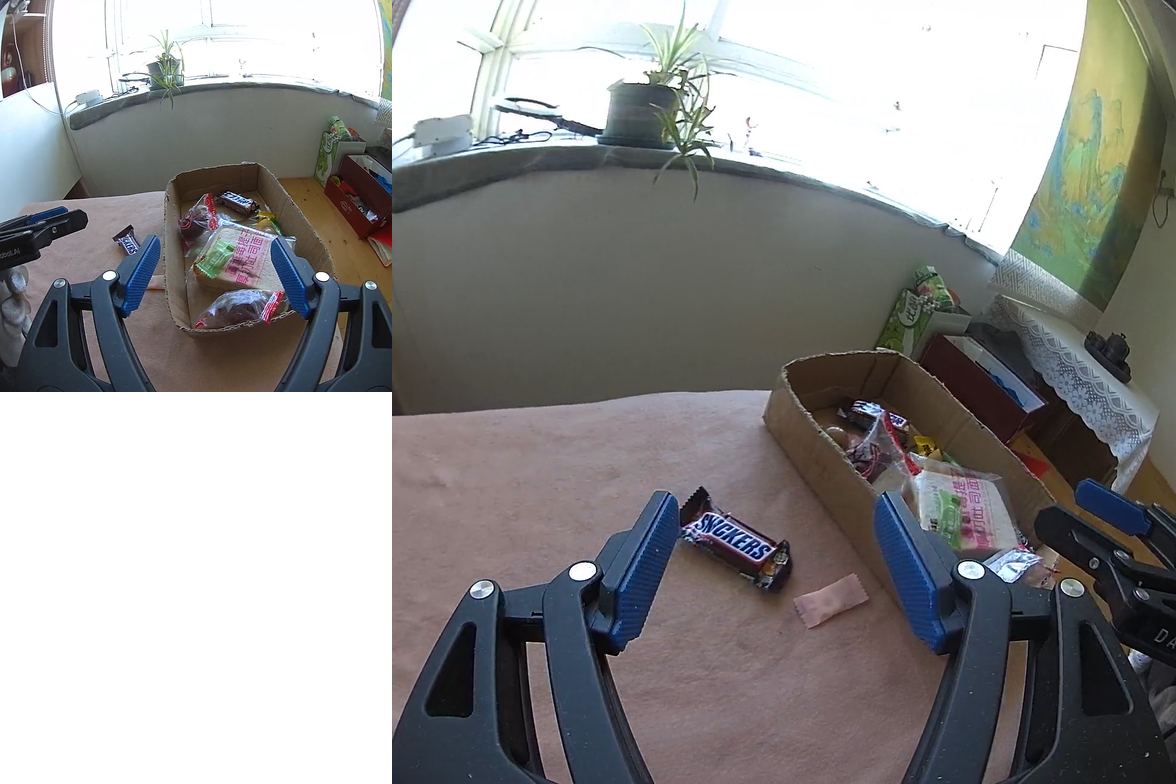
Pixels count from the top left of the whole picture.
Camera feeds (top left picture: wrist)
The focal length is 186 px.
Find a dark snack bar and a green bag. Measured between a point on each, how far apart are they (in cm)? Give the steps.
Dark snack bar: at (237, 201), depth: about 30.7 cm
Green bag: at (341, 129), depth: about 60.1 cm
Gap in the image plane: about 55.0 cm
Depth gap = 60.1 - 30.7 = 29.4 cm
Total distance = sqrt(gap in the image plane^2 + depth gap^2) = sqrt(55.0^2 + 29.4^2) = 62.4 cm
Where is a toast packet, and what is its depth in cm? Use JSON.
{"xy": [237, 259], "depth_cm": 20.1}
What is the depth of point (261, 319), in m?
0.119
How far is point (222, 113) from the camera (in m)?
0.662
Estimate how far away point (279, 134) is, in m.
0.718
